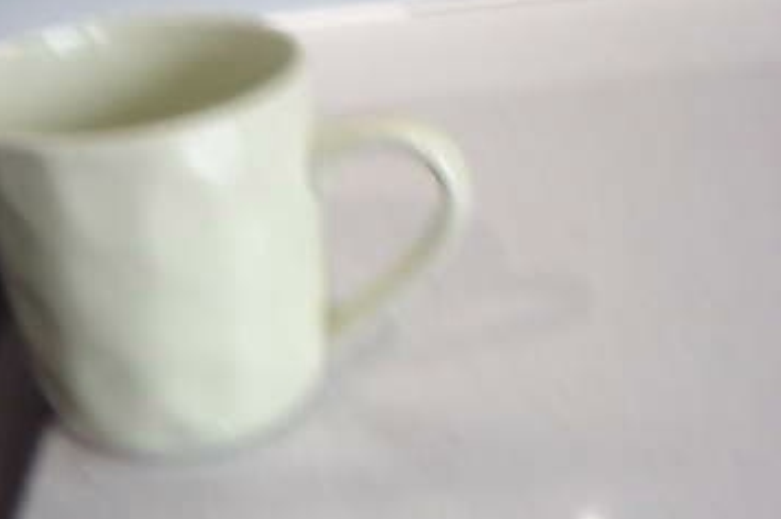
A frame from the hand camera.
Would the mug turn out narrow enough for fingers spreading to 2 inches?
=> No
Should the mug go left or right if it is to be horizontally centred in this photo?
=> Right
